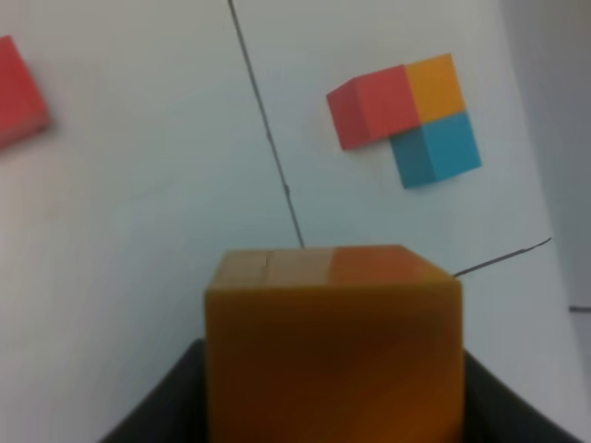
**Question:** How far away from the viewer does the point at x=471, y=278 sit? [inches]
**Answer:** That's 16.4 inches.

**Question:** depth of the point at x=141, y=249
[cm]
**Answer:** Close to 32.0 centimetres.

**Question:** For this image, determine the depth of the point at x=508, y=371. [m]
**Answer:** About 0.423 metres from the camera.

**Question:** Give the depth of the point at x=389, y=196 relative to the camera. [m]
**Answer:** The camera is 0.395 metres from the point at x=389, y=196.

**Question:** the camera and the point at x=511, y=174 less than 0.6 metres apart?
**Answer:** yes

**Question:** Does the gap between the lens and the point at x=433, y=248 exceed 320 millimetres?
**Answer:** yes

